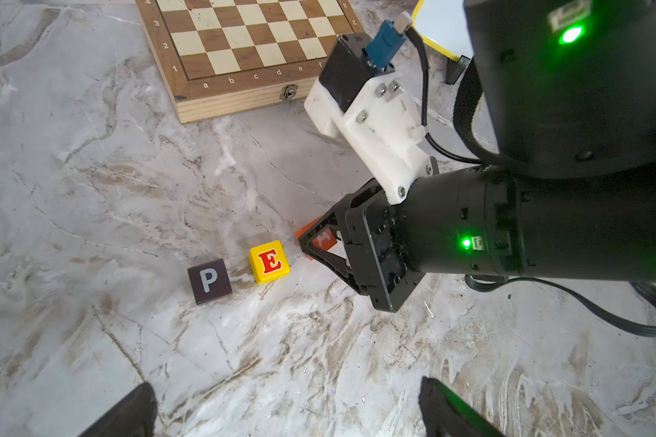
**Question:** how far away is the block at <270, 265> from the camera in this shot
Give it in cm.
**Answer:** 22.7

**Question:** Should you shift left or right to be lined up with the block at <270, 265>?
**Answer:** left

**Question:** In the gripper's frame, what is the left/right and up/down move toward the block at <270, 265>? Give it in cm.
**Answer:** 1.8 left, then 3.0 down

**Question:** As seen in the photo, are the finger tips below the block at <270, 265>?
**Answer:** yes

